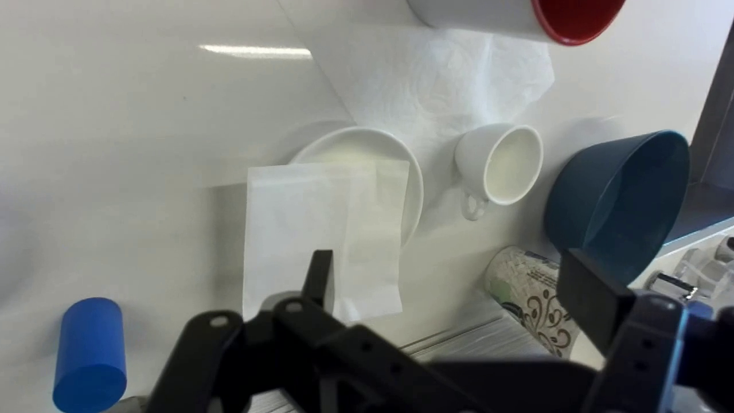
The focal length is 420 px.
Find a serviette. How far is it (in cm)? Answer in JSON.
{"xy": [297, 217], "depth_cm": 28.3}
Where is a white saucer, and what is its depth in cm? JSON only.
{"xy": [414, 190], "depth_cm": 31.8}
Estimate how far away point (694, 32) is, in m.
0.46
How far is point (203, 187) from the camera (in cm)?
25.1
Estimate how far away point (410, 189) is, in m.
0.32
